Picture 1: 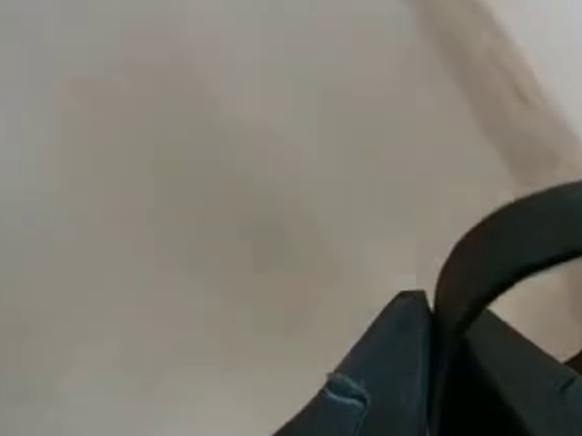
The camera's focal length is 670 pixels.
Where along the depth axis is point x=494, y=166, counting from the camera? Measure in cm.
roughly 13.1 cm
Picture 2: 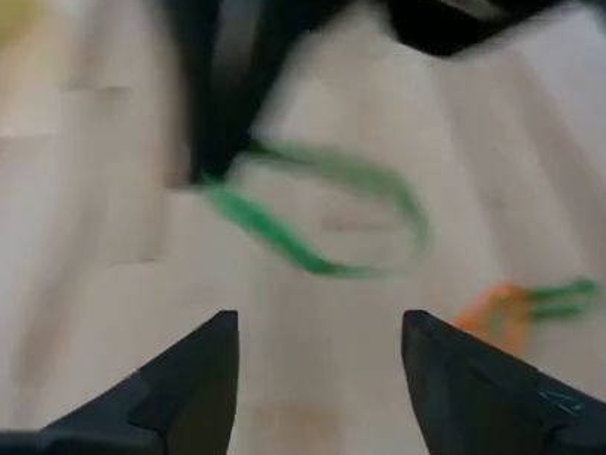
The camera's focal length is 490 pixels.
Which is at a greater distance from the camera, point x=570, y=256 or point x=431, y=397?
point x=570, y=256
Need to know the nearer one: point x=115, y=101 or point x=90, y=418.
point x=90, y=418
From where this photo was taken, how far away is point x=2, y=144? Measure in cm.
roughly 31.8 cm
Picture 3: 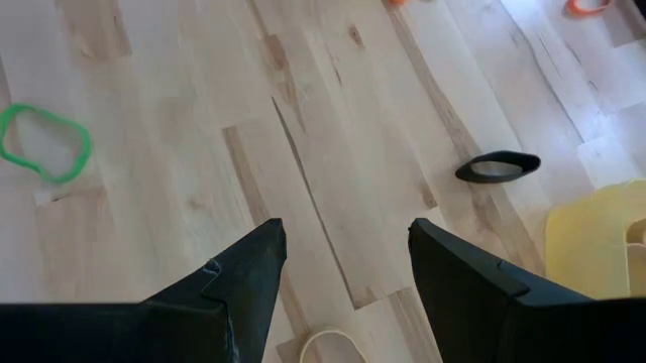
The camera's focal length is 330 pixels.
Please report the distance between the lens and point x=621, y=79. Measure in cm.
roughly 29.2 cm
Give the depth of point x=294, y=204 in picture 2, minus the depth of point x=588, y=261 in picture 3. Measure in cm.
7.5 cm
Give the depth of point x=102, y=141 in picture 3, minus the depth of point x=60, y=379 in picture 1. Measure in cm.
10.9 cm
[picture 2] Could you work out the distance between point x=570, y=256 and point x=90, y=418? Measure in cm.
roughly 26.1 cm
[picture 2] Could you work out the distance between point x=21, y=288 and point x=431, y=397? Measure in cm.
roughly 23.9 cm
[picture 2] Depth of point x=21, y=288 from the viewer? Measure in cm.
roughly 25.1 cm
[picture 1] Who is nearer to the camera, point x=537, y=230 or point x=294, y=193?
point x=537, y=230
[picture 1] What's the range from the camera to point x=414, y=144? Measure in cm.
roughly 12.7 cm
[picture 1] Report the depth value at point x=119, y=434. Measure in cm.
roughly 12.6 cm
